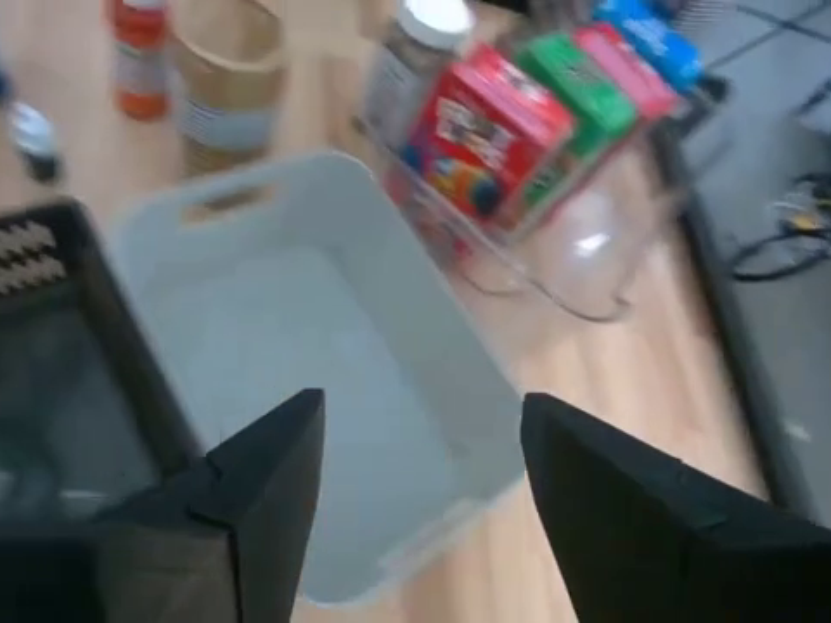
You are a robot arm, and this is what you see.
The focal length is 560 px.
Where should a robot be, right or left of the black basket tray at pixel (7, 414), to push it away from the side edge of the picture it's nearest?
left

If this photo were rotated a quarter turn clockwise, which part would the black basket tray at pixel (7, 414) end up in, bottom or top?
top

